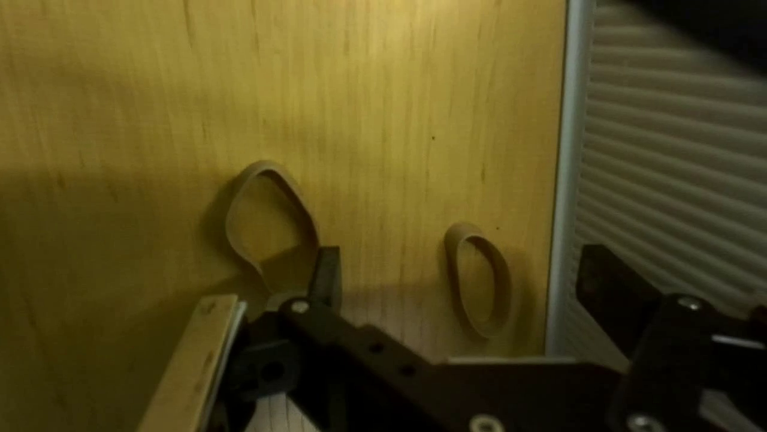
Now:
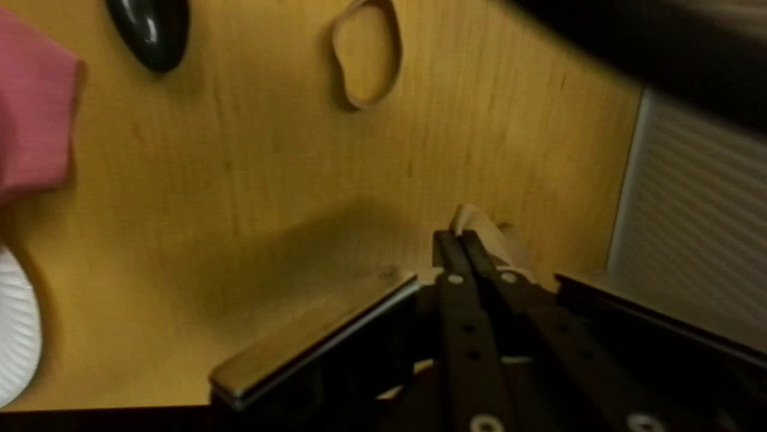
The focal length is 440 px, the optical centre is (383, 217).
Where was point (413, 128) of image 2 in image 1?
hidden
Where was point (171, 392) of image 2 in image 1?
out of view
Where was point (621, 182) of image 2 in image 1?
[545, 331]
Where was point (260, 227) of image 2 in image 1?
out of view
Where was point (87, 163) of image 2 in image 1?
out of view
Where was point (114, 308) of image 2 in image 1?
out of view
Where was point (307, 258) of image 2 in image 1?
out of view
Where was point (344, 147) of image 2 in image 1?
hidden
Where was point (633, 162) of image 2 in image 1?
[556, 316]
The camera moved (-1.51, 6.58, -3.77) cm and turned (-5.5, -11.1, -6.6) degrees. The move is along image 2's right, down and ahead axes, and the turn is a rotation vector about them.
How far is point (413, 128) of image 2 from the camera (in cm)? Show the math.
Same point in image 1: hidden, so can't triangulate
Depth: about 22.6 cm
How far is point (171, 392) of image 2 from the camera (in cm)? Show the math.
Same point in image 1: out of view, so can't triangulate
Depth: about 30.5 cm
